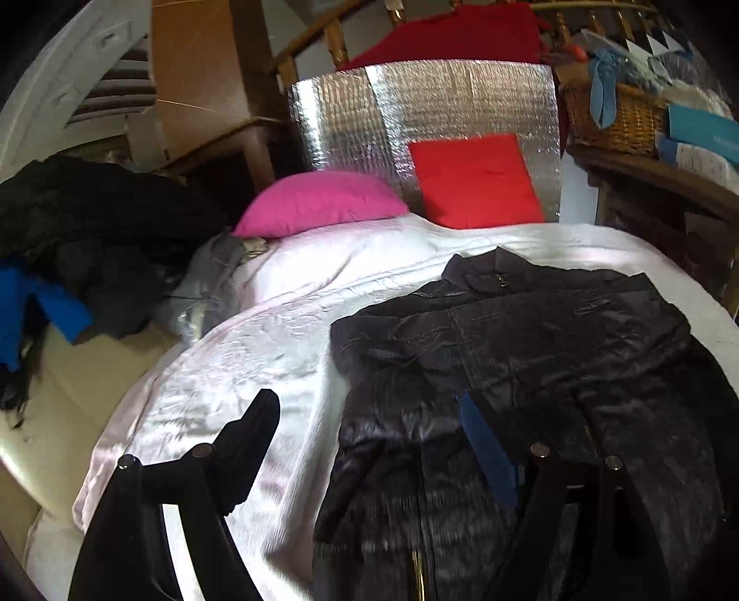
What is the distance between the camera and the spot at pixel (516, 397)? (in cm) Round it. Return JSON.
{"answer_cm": 22}

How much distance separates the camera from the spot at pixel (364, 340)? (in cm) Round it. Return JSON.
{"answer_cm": 33}

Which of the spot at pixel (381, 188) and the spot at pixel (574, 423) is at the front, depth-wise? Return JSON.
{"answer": "spot at pixel (574, 423)"}

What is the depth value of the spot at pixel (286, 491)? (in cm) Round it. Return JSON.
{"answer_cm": 23}

